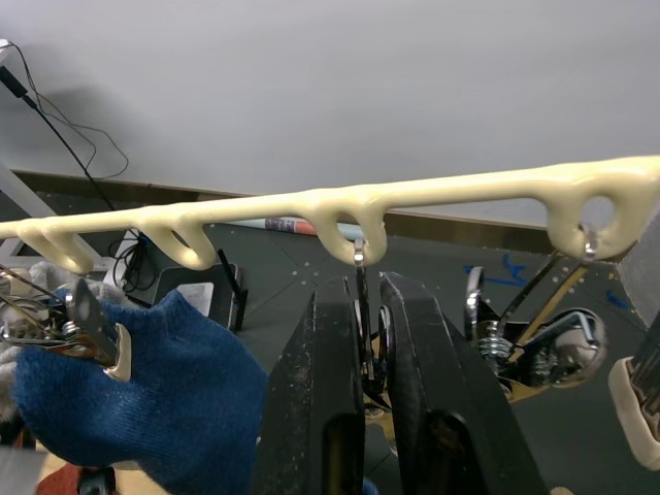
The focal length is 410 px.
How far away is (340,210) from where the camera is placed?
101 millimetres

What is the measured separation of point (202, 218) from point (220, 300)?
95.4cm

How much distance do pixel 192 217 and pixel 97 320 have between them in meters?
0.082

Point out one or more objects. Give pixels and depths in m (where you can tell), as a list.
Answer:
- clip (361,308)
- hanger (340,206)
- clipped blue sock (156,413): 0.213 m

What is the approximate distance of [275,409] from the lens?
62 mm

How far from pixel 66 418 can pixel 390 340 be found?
0.175m

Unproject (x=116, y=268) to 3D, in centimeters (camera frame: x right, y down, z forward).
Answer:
(-60.6, 6.5, 113.2)

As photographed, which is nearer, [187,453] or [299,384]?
[299,384]

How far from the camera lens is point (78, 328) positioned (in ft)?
0.484

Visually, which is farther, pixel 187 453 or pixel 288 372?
pixel 187 453

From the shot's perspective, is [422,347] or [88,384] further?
[88,384]

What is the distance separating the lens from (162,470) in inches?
8.60

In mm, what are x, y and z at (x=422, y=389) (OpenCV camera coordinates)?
(14, 22, 62)

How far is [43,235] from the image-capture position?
0.149 metres

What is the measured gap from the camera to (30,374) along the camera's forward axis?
0.163m

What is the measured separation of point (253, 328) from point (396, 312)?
973 mm

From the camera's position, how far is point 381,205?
0.098 meters

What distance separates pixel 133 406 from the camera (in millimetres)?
203
